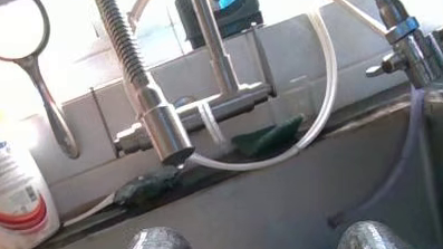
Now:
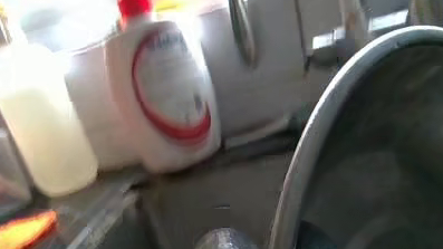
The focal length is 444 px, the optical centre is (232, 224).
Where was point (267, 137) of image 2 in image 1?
[98, 213]
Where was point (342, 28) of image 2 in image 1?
[137, 124]
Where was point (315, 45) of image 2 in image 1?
[119, 136]
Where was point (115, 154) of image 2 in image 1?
out of view
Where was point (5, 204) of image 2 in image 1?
out of view
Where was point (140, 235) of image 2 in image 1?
out of view
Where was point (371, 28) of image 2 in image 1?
hidden
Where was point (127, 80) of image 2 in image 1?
out of view
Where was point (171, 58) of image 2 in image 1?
out of view
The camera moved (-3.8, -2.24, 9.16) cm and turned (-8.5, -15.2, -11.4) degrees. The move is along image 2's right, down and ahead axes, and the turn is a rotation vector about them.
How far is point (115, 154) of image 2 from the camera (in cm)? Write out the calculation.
Match in image 1: out of view, so can't triangulate
Depth by eye ≈ 48.8 cm
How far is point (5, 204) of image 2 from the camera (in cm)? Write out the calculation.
Match in image 1: out of view, so can't triangulate
Depth by eye ≈ 44.8 cm
